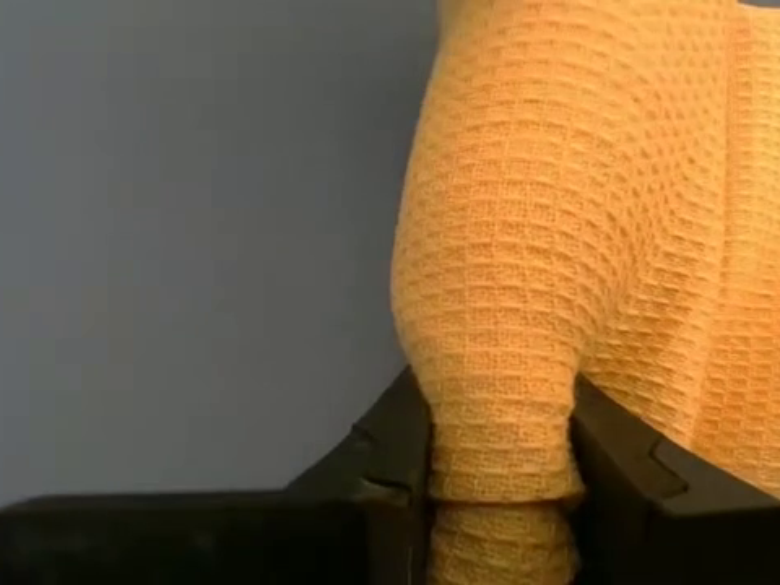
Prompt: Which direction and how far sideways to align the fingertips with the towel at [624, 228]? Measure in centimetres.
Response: Right 2.2 centimetres

